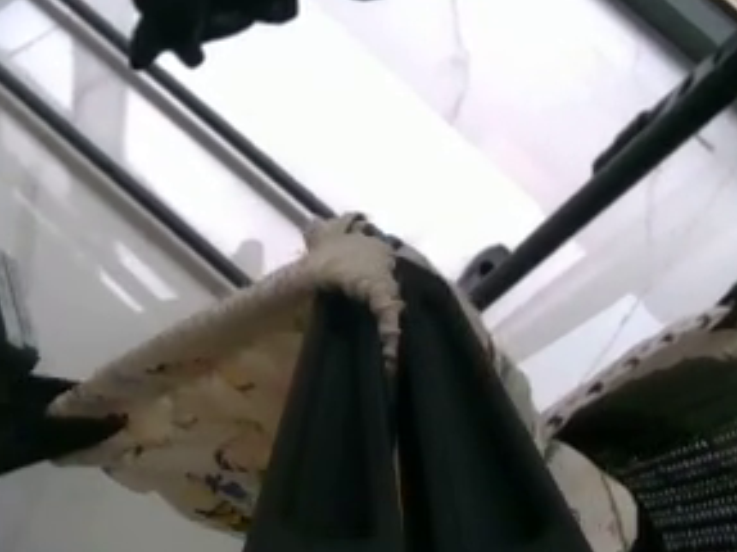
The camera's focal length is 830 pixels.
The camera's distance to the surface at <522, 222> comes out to 115 centimeters.
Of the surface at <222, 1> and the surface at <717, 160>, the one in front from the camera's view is the surface at <222, 1>.
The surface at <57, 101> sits 101 centimeters from the camera.
